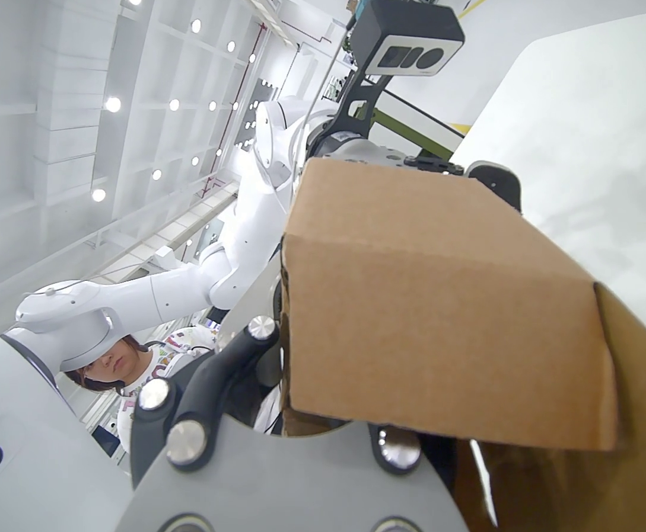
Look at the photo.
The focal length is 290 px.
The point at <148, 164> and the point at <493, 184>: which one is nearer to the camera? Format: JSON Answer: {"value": "point at <493, 184>"}
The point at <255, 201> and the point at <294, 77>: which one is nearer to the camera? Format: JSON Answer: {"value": "point at <255, 201>"}
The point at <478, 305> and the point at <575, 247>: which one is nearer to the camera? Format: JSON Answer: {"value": "point at <478, 305>"}
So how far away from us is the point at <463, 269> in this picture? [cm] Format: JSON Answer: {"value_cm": 6.8}
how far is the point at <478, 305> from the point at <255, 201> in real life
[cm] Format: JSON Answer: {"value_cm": 34.6}
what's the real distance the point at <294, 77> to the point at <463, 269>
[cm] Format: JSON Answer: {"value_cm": 595.8}
